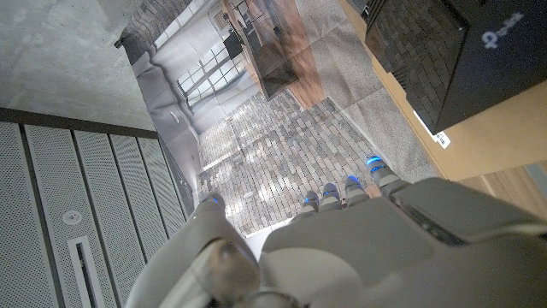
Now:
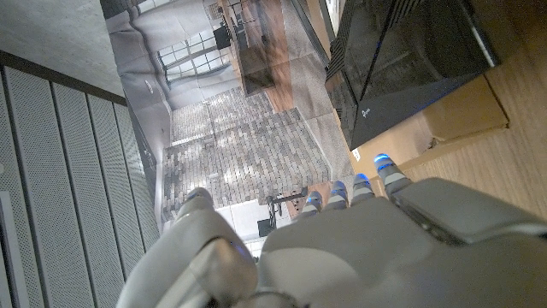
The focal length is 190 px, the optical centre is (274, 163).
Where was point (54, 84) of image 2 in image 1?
[111, 136]
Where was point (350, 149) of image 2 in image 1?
[435, 132]
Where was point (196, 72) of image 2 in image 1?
[214, 89]
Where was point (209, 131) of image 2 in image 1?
[236, 147]
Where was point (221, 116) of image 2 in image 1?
[246, 129]
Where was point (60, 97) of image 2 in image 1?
[117, 147]
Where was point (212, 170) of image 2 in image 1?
[246, 189]
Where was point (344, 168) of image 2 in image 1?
[407, 159]
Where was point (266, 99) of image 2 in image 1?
[290, 97]
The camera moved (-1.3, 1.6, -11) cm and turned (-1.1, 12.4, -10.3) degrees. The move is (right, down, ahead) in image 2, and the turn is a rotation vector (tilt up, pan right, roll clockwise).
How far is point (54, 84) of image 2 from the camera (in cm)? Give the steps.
In image 1: (111, 136)
Lens distortion: small, but non-square pixels can throw off triangulation
Estimated depth ≈ 123.4 cm
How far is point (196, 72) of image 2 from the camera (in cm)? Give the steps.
In image 1: (214, 89)
Lens distortion: small, but non-square pixels can throw off triangulation
Estimated depth ≈ 77.5 cm
